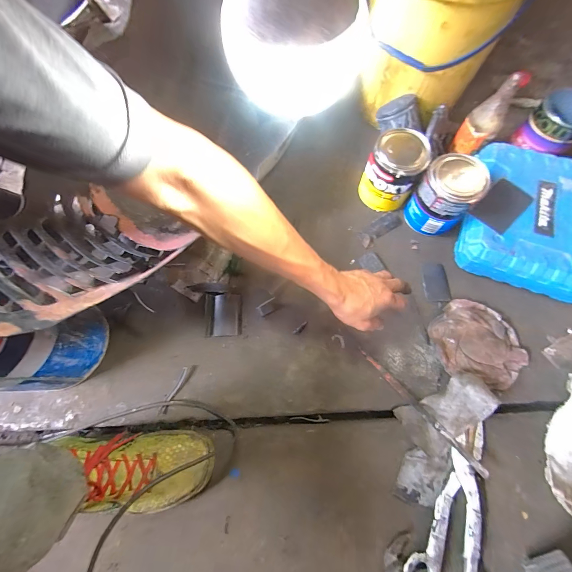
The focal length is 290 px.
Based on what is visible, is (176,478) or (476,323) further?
(476,323)

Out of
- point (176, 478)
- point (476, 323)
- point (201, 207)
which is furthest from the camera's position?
point (476, 323)

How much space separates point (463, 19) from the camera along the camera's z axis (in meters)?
0.46

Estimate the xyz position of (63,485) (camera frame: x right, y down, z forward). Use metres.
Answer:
(-0.250, 0.223, 0.327)

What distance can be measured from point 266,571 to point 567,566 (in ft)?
1.30

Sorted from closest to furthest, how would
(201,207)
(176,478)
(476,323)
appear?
(201,207) < (176,478) < (476,323)

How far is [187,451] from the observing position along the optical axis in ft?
1.43

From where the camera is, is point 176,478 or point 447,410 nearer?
point 176,478

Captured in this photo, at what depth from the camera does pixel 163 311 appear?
1.816 ft

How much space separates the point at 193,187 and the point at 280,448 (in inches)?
16.70

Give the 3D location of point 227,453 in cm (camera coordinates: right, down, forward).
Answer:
(-9.6, 27.3, 48.0)

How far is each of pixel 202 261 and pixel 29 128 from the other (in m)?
0.43

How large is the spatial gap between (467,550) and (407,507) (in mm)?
87

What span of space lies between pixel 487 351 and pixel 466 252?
17.7cm

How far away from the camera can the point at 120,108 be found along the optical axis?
7.20 inches

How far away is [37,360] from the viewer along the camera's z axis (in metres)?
0.40

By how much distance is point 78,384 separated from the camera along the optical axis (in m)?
0.51

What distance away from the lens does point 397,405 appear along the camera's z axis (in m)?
0.49

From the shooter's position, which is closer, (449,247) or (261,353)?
(261,353)

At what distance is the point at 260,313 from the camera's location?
54.8 centimetres

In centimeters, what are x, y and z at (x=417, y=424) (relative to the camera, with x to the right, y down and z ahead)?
(21.5, 22.6, 48.3)

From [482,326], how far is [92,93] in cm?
61.3

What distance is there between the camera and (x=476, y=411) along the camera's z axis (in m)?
0.46
